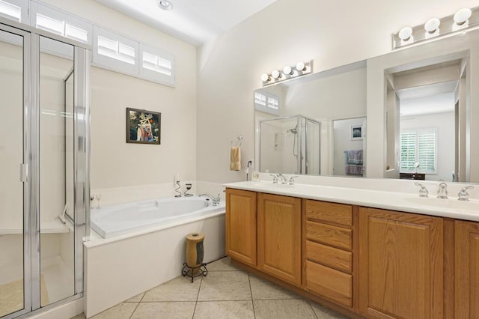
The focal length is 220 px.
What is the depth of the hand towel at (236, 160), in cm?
293.8
